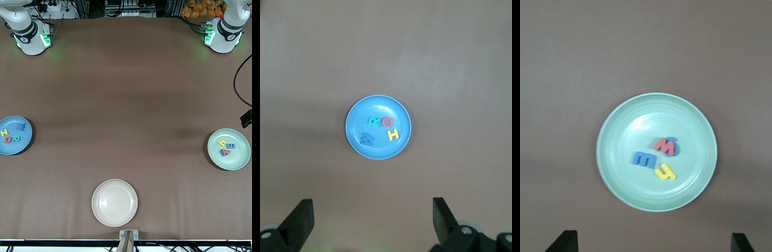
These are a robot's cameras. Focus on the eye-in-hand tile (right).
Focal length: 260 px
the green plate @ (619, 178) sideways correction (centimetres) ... left: 8.0
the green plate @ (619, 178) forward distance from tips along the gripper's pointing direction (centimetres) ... 29.1
